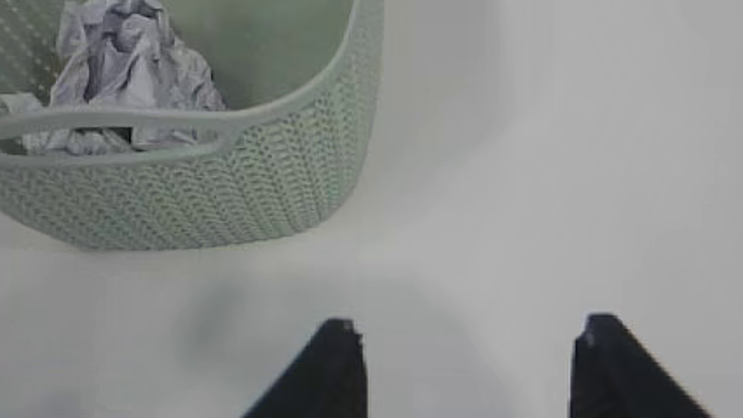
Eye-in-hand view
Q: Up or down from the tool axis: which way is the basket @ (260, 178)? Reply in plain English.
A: It's down.
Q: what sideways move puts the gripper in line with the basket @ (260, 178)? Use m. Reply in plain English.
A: Roughly 0.062m left for the basket @ (260, 178).
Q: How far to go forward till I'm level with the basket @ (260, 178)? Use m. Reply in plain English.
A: 0.148m from the fingertips.
